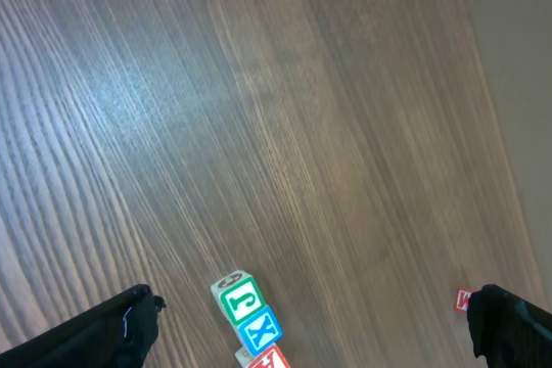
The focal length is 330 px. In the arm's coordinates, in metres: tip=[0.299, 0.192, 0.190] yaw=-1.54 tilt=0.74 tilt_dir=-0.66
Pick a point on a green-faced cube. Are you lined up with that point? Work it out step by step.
Green-faced cube: at (234, 290)
Where the gripper would land, going straight down: (191, 244)
Offset right in the image: about 0.028 m
Offset up in the image: about -0.034 m
Image right, in the arm's axes = (cos(yaw), sin(yaw)) = (cos(-1.54), sin(-1.54)) = (0.031, -1.000)
Image up, in the arm's axes = (-sin(yaw), cos(yaw)) = (1.000, 0.031)
Move = offset right * image right + offset up * image up = 0.028 * (0.031, -1.000) + (-0.034) * (1.000, 0.031) = (-0.033, -0.029) m
Target = tip + move = (0.299, 0.192) + (-0.033, -0.029) = (0.266, 0.163) m
Distance to move = sqrt((-0.033)^2 + (-0.029)^2) = 0.044 m
Lined up (within 0.02 m)? 0.044 >= 0.02, so no
